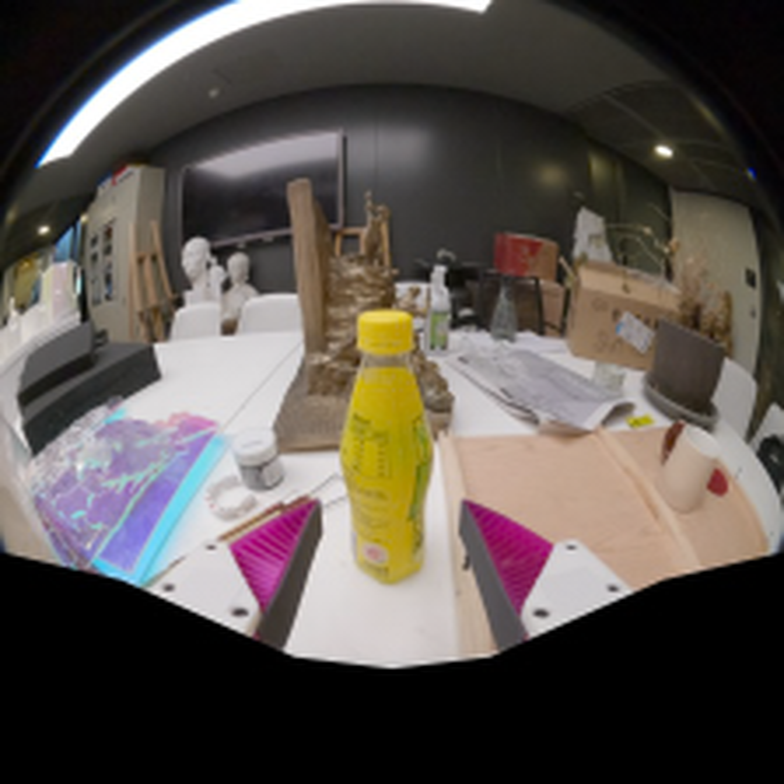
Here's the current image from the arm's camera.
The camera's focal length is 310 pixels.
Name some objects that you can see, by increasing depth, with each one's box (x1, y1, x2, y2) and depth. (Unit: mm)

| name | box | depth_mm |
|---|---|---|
| yellow bottle | [340, 312, 434, 584] | 176 |
| small glass jar | [231, 427, 284, 490] | 321 |
| wooden board | [287, 178, 332, 354] | 422 |
| brown wooden sculpture | [276, 178, 455, 452] | 534 |
| small glass jar | [592, 360, 626, 392] | 553 |
| cardboard box | [567, 262, 679, 371] | 694 |
| white chair | [238, 294, 301, 332] | 1352 |
| white chair | [168, 301, 220, 343] | 1454 |
| cardboard box | [494, 231, 560, 280] | 1814 |
| cardboard box | [539, 280, 564, 336] | 1819 |
| white plaster bust | [182, 238, 224, 304] | 1844 |
| white plaster bust | [220, 252, 259, 322] | 2032 |

